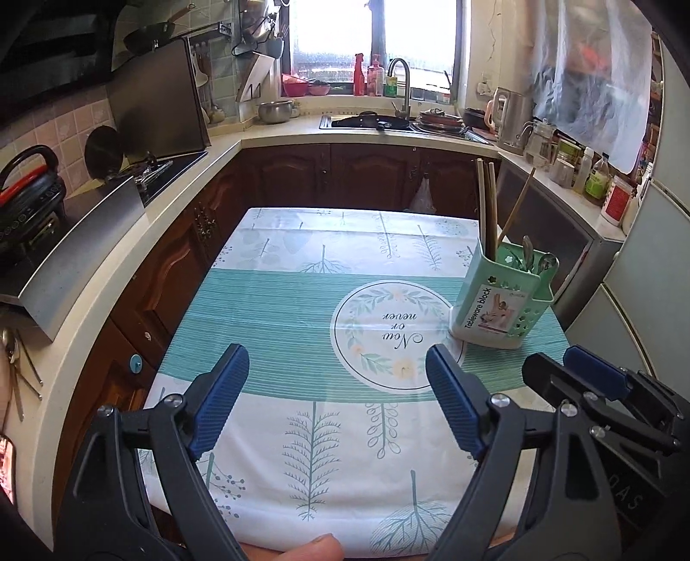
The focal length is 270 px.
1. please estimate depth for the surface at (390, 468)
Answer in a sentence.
The surface at (390, 468) lies at roughly 0.223 meters from the camera.
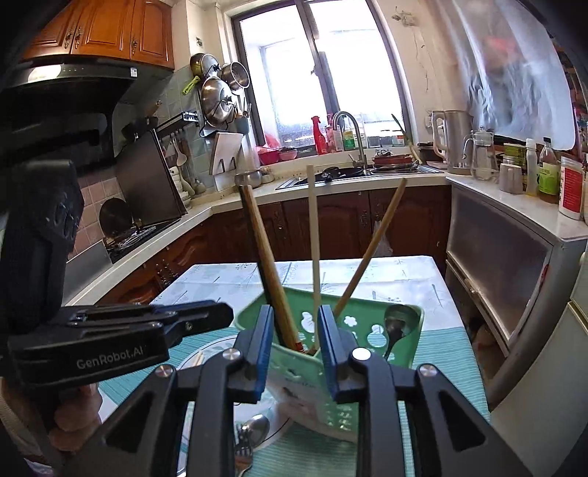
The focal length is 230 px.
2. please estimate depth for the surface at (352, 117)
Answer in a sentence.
The surface at (352, 117) lies at roughly 1.034 meters from the camera.
